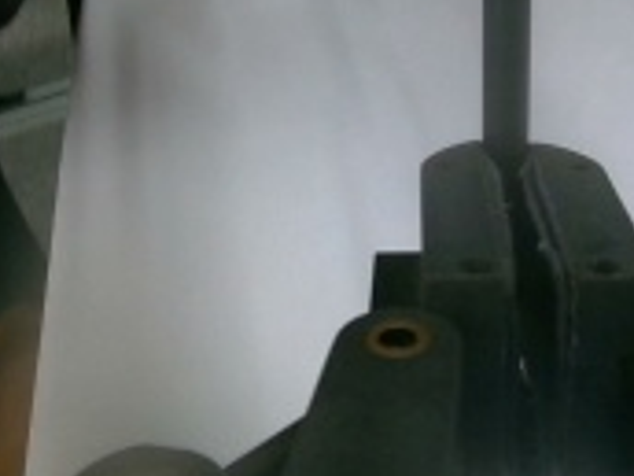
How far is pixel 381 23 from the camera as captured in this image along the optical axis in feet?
1.122

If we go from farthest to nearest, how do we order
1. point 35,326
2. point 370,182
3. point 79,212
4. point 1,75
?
point 1,75 → point 35,326 → point 79,212 → point 370,182

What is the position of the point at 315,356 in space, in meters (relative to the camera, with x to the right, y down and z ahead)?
(0.001, 0.037, 0.264)

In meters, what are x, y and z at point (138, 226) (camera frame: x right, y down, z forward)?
(-0.066, -0.005, 0.316)

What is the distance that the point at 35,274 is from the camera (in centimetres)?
55.5

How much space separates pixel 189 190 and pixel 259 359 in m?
0.083

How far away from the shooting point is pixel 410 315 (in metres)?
0.076

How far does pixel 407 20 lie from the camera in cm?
34.0

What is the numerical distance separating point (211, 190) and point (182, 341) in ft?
0.209

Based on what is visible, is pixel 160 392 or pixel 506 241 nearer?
pixel 506 241

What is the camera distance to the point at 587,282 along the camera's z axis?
75 mm

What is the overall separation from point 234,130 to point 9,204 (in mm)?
238

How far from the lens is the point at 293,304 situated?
27.7cm

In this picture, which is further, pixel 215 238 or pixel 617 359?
pixel 215 238

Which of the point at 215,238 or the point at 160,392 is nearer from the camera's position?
the point at 160,392

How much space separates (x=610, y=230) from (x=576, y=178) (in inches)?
0.55

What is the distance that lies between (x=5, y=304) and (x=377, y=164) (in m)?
0.346

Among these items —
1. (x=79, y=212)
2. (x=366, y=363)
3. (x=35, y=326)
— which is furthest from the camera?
(x=35, y=326)

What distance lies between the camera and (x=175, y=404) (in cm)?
27.0

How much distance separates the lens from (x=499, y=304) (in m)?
0.078

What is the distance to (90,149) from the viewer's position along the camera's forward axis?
13.74 inches

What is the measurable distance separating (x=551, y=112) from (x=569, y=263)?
22.6cm

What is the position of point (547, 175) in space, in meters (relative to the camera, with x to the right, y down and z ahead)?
(0.029, -0.008, 0.099)
